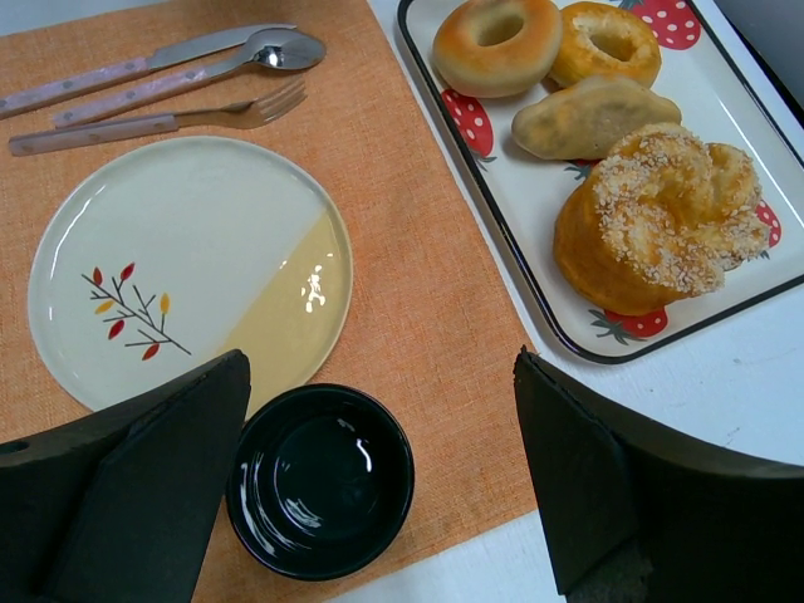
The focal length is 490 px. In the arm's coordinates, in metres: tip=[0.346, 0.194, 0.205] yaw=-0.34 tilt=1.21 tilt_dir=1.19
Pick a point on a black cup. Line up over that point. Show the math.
Black cup: pixel (320, 496)
Where the gripper would land: (366, 406)
Gap right in the picture ≈ -0.022 m
Gap up in the picture ≈ -0.046 m
Picture right, in the arm's axes = (cos(yaw), sin(yaw)) = (cos(-0.34), sin(-0.34)) = (0.943, -0.333)
Picture up, in the arm's axes = (-sin(yaw), cos(yaw)) = (0.333, 0.943)
Move = gap right × picture right + gap up × picture up = -0.022 × (0.943, -0.333) + (-0.046) × (0.333, 0.943) = (-0.036, -0.036) m
Goal = tip + move = (0.346, 0.194) + (-0.036, -0.036) = (0.310, 0.158) m
Length of the move = √((-0.036)² + (-0.036)²) = 0.051 m
Lined up before moving (within 0.02 m)? 0.051 ≥ 0.02, so no
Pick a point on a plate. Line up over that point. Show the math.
Plate: pixel (176, 264)
Where the gripper would land: (366, 406)
Gap right in the picture ≈ -0.129 m
Gap up in the picture ≈ 0.100 m
Picture right, in the arm's axes = (cos(yaw), sin(yaw)) = (cos(-0.34), sin(-0.34)) = (0.943, -0.333)
Picture up, in the arm's axes = (-sin(yaw), cos(yaw)) = (0.333, 0.943)
Move = gap right × picture right + gap up × picture up = -0.129 × (0.943, -0.333) + 0.100 × (0.333, 0.943) = (-0.088, 0.137) m
Goal = tip + move = (0.346, 0.194) + (-0.088, 0.137) = (0.258, 0.331) m
Length of the move = √((-0.088)² + 0.137²) = 0.163 m
Lined up before moving (within 0.02 m)? 0.163 ≥ 0.02, so no
